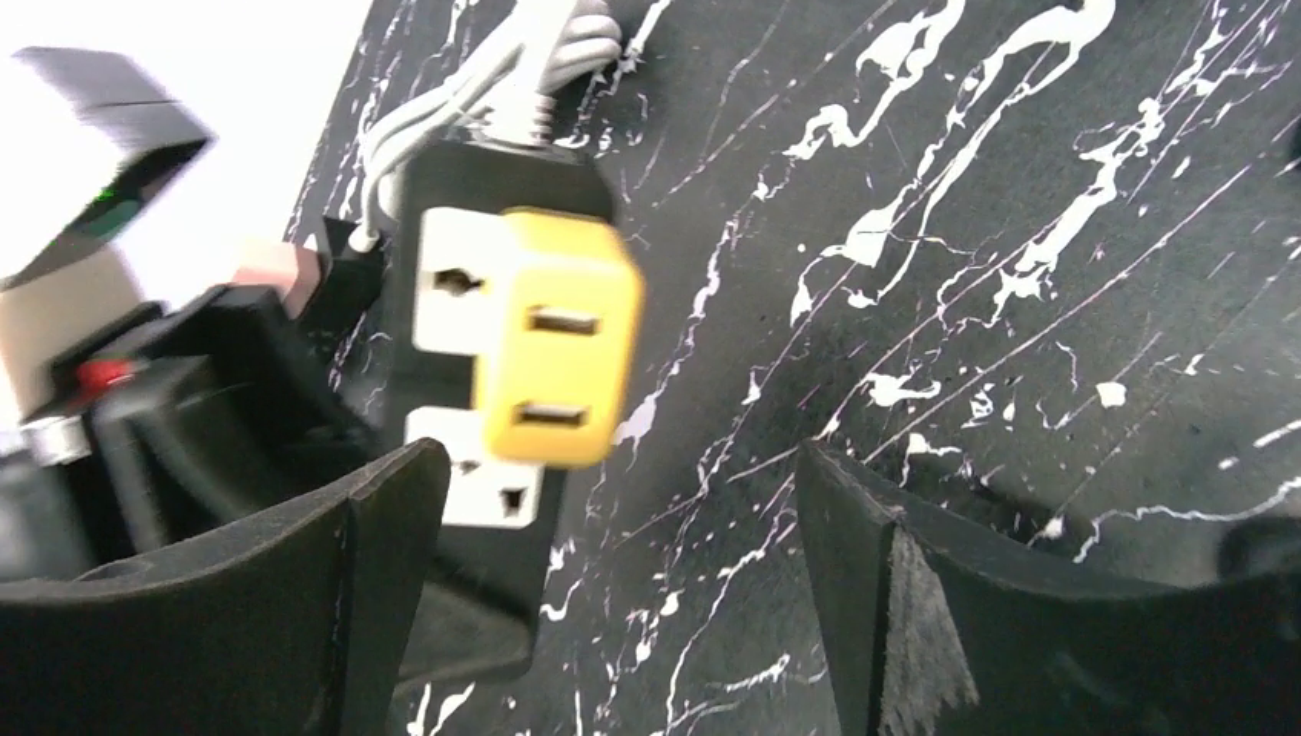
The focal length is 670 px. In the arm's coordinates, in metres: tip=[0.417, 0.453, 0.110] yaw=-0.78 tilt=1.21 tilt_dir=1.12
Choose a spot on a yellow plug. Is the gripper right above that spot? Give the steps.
Yellow plug: pixel (566, 290)
Where the gripper would land: (616, 453)
Gap right in the picture: about 0.021 m, ignoring height (the point only appears left of the landing spot because of the viewpoint)
Gap up in the picture: about 0.024 m
Picture right, in the arm's axes = (cos(yaw), sin(yaw)) = (cos(-0.78), sin(-0.78)) = (0.711, -0.703)
Picture up, in the arm's axes = (-sin(yaw), cos(yaw)) = (0.703, 0.711)
Move = gap right * picture right + gap up * picture up = 0.021 * (0.711, -0.703) + 0.024 * (0.703, 0.711) = (0.032, 0.002) m
New position = tip + move = (0.417, 0.453) + (0.032, 0.002) = (0.449, 0.455) m
Length of the move = sqrt(0.032^2 + 0.002^2) = 0.032 m
Lined up (within 0.02 m)? 0.032 >= 0.02, so no
